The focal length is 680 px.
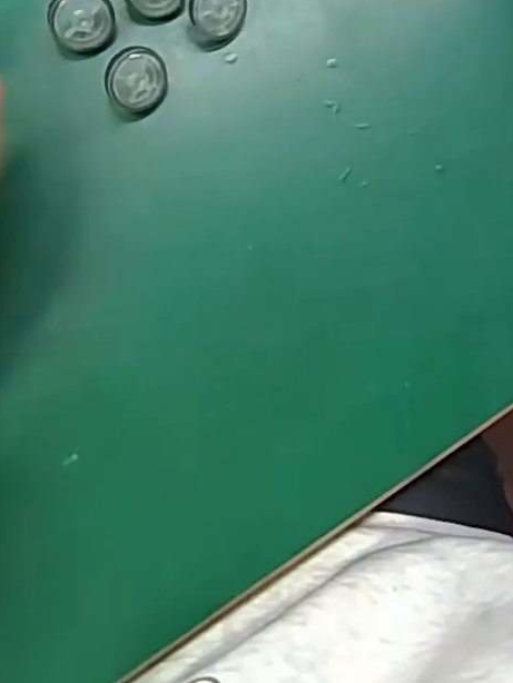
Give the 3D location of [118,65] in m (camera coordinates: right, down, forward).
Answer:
(-0.052, -0.106, 0.247)

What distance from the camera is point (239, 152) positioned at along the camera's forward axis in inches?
11.06

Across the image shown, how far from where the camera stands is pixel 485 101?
0.282 meters

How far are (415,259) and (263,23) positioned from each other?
11.9 cm

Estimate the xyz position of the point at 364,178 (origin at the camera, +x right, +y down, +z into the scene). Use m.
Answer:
(0.046, -0.070, 0.279)

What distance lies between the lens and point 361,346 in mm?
292

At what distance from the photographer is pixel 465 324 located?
0.290 metres

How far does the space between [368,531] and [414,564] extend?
7.3 cm

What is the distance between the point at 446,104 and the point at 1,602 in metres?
0.280

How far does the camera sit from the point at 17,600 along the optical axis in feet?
1.033

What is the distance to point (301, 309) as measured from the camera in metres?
0.295

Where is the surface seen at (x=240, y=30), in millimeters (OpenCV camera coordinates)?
(-6, -131, 266)

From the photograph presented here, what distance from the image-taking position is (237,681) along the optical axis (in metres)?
0.259

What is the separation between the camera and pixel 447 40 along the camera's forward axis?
276mm

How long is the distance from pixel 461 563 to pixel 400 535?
0.249 ft

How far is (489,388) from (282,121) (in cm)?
14.2

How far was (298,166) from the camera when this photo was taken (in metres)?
0.281
